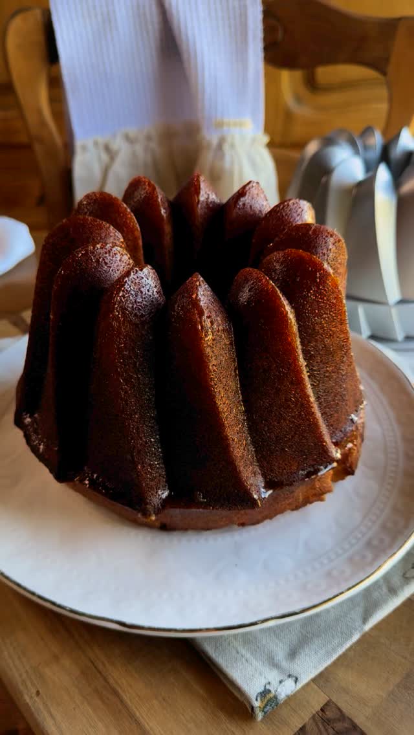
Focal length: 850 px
Input: Which one is farther, camera-wise: the surface at (326, 195) or the surface at (337, 340)? Reply in plain English.
Output: My answer is the surface at (326, 195).
Input: What's the 3D distance the surface at (149, 492) to the bundt cake seen at (191, 356)? Reply in plain English.
Output: My estimate is 8.7 cm.
Input: For this image, is the bundt cake seen at (191, 356) less than 20 cm away from the camera? (Y/N)
Output: N
Input: is the surface at (261, 366) closer than 30 cm to the camera
(Y/N)
Output: N
